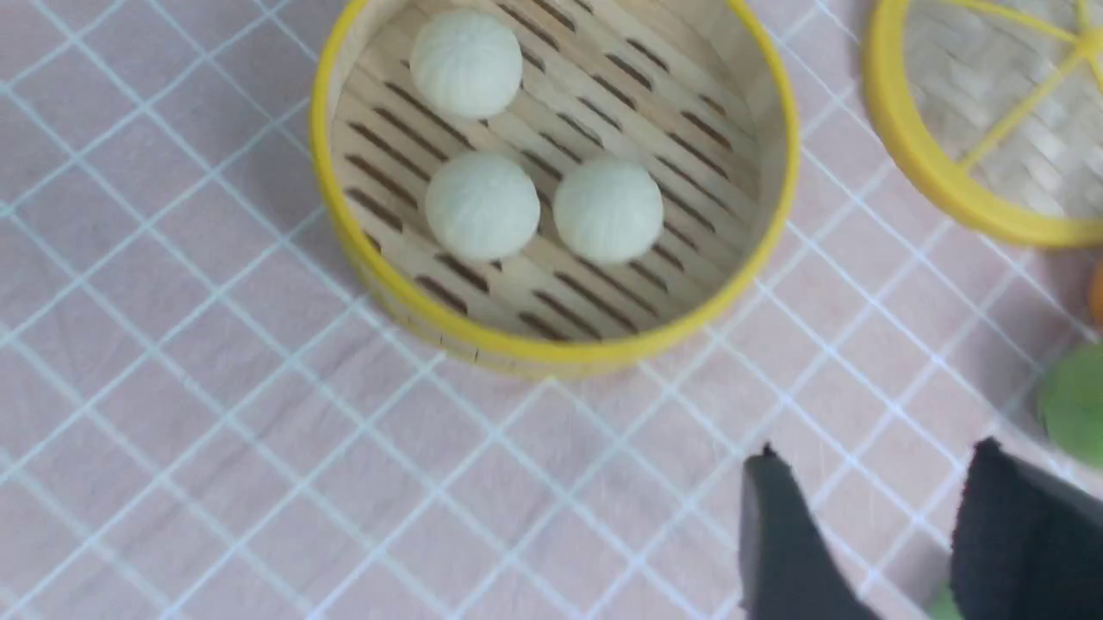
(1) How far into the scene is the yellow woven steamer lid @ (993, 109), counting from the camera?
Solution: 43.7 cm
